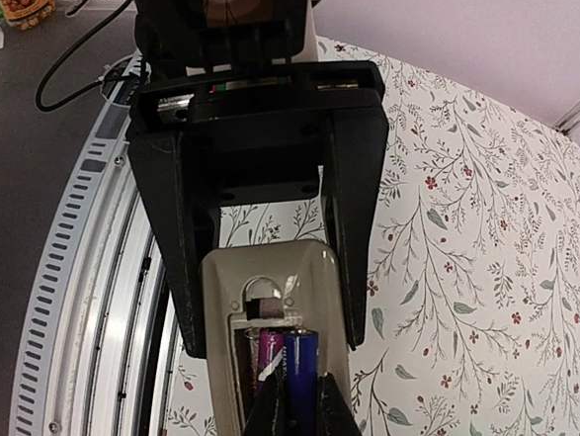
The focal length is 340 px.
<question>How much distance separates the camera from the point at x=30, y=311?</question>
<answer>roughly 9.7 in</answer>
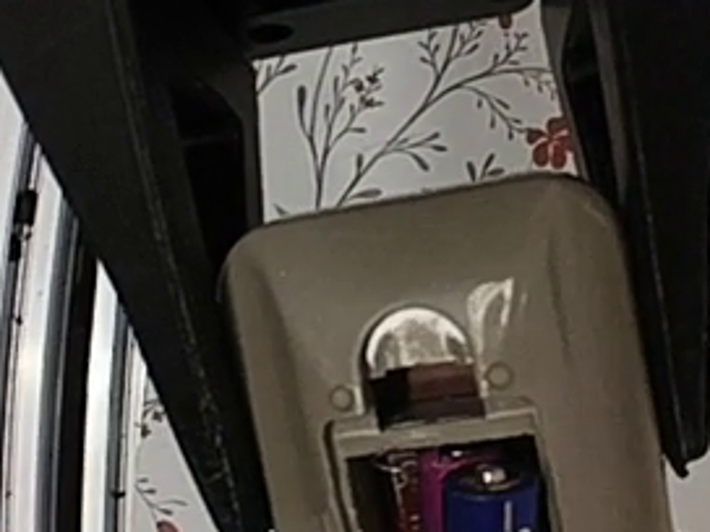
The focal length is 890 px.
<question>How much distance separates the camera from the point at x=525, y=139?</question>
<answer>roughly 12.3 in</answer>
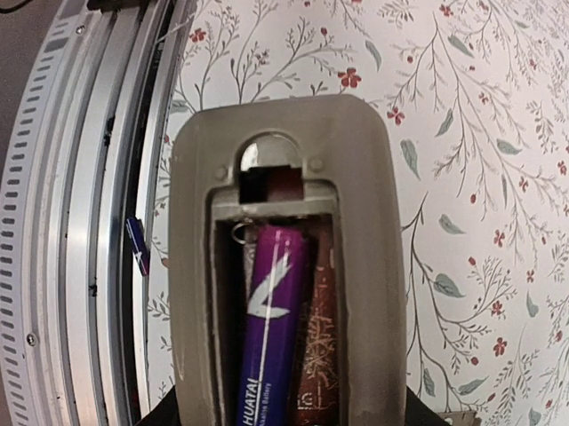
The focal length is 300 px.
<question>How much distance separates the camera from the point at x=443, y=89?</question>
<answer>roughly 8.8 in</answer>
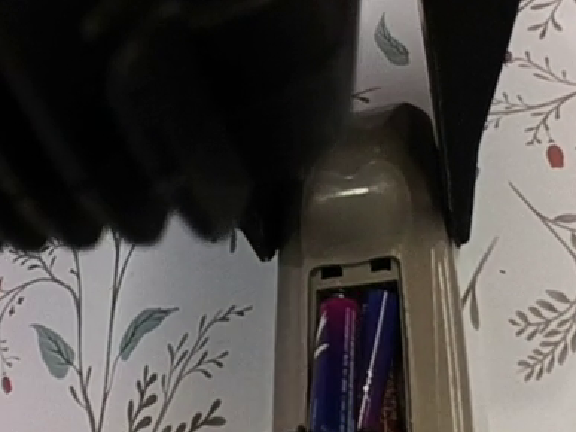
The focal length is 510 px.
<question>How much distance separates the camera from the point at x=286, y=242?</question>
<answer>roughly 5.3 in</answer>
